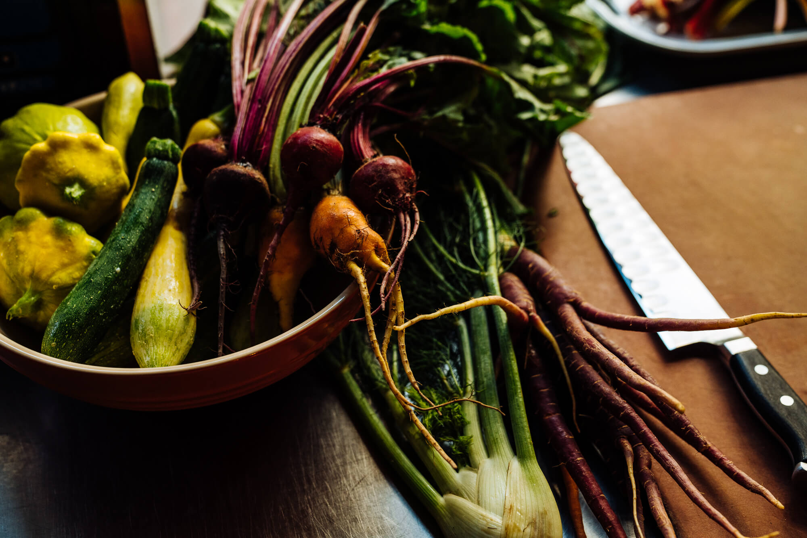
Let me know the depth of the green zucchini at (116, 261).
=> 40.4 centimetres
Find the depth of the red beet at (302, 178).
=> 41.5 centimetres
Determine whether the red beet stem at (395, 71) is located at a distance greater than 90 centimetres from the camera. Yes or no?
=> no
How far are the red beet stem at (395, 71) and the yellow pattypan squash at (73, 178) from each other?
=> 26.2 centimetres
In this picture, how far from the camera is the purple carrot at (686, 425)?
=> 37.6 centimetres
Does the point at (639, 132) lie farther from the camera than the yellow pattypan squash at (73, 178)? Yes or no?
=> yes
For this image, determine the depth of the point at (776, 134).
=> 67.4 centimetres
Please compute the straight-line distance between the red beet at (302, 178) and the green zucchini at (116, 261).
=> 14.2 centimetres
